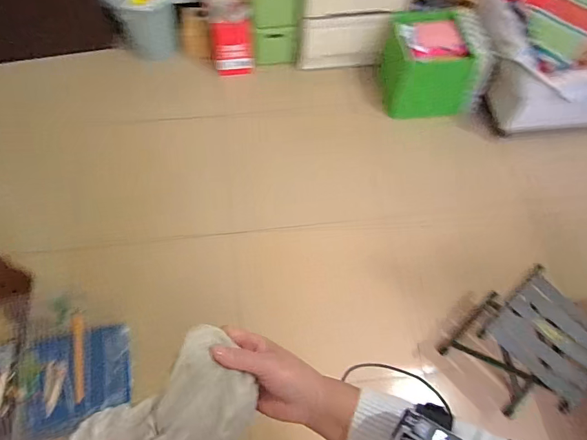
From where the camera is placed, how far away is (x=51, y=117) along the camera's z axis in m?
1.909

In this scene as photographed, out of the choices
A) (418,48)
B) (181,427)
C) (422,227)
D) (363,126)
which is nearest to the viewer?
(181,427)

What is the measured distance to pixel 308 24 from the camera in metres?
1.730

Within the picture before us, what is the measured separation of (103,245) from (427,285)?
1314 mm

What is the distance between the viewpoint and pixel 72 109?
1952 millimetres

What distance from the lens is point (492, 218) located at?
77.06 inches

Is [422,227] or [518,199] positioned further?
[518,199]

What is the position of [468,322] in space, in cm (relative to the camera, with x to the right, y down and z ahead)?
(59.0, 35.1, 135.3)

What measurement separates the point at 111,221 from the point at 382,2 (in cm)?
146.6

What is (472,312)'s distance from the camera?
1374 millimetres

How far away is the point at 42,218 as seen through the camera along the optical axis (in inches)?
63.90

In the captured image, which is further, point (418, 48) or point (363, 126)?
point (363, 126)

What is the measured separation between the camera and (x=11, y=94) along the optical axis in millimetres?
1851

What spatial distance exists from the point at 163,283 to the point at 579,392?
134.0 centimetres

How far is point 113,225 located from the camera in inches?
67.30

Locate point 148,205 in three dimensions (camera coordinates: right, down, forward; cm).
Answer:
(-65.0, -6.2, 176.8)

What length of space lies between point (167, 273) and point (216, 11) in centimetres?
110.7

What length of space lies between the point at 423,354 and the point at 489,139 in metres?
1.015

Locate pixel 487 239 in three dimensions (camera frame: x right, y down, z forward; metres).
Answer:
(0.957, 0.103, 2.016)

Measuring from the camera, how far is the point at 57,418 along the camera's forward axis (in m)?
0.850

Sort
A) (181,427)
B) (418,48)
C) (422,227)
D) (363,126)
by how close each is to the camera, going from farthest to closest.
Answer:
1. (363,126)
2. (418,48)
3. (422,227)
4. (181,427)

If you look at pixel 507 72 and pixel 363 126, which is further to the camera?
pixel 363 126

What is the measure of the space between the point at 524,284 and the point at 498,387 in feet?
1.142
